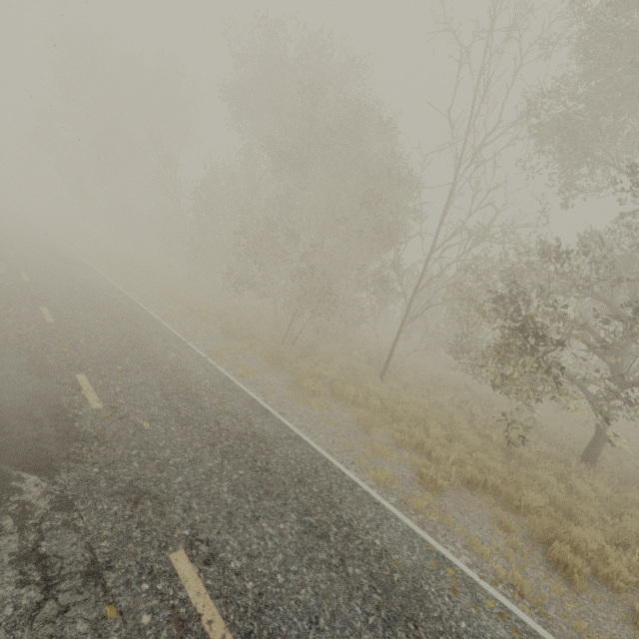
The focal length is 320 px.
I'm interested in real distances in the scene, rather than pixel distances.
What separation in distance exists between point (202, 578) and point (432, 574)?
3.28 meters

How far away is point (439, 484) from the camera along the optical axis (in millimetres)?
7094

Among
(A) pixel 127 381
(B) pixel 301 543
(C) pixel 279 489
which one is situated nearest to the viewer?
(B) pixel 301 543

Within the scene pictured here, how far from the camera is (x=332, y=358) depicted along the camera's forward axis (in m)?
14.8

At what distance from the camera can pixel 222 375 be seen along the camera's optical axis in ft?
30.6

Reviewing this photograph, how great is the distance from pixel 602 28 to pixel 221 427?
15.1m

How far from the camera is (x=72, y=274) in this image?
15.4 metres

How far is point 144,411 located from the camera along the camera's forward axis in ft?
20.8

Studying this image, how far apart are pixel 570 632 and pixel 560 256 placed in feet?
27.8

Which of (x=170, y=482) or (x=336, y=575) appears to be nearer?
(x=336, y=575)

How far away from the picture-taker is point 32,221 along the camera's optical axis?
3142 centimetres

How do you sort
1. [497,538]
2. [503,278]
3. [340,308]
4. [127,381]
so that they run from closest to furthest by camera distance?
1. [497,538]
2. [127,381]
3. [503,278]
4. [340,308]

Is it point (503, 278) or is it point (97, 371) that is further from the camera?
point (503, 278)

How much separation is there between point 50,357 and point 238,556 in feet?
21.0

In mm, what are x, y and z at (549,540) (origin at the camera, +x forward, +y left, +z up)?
(6461, -4654, -4472)

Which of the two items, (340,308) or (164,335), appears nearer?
(164,335)

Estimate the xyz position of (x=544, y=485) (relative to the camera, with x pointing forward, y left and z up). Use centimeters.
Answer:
(859, -606, -447)

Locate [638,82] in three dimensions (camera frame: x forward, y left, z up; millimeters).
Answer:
(9867, -9852, 7323)

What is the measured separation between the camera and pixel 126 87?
3095 centimetres

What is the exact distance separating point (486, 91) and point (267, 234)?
11390mm

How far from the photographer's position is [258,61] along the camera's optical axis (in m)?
18.8

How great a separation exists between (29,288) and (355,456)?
12.8 meters

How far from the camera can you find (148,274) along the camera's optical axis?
68.2 feet
